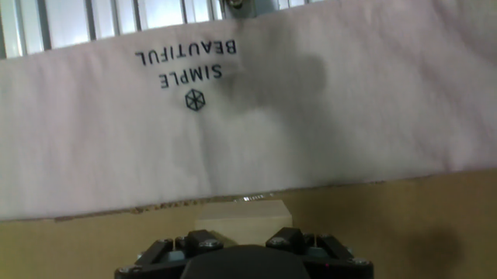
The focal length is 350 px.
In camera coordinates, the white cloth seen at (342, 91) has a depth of 0.288 m.
